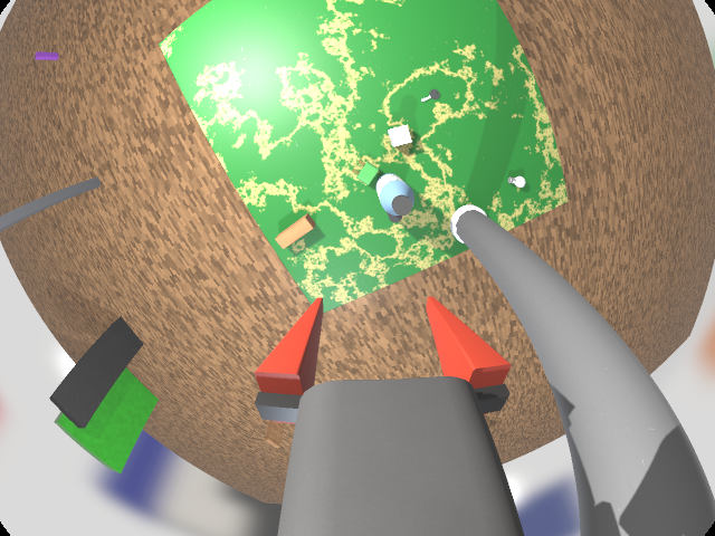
<question>Is the bottle at (394, 192) less than 0.88 m from the camera? Reply YES or NO.</question>
<answer>YES.</answer>
<question>Distance, the key at (432, 95) to the cube at (399, 135)?</question>
<answer>About 0.122 m.</answer>
<question>Hey, which is nearer the camera, the cube at (399, 135) or the block at (295, 231)?</question>
<answer>The cube sits closer.</answer>
<question>Need depth of the bulb at (517, 181) from the camera.</question>
<answer>Depth: 0.517 m.</answer>
<question>Length of the straight line joining the bottle at (394, 192) and the block at (295, 231)?</question>
<answer>Somewhere around 0.242 m.</answer>
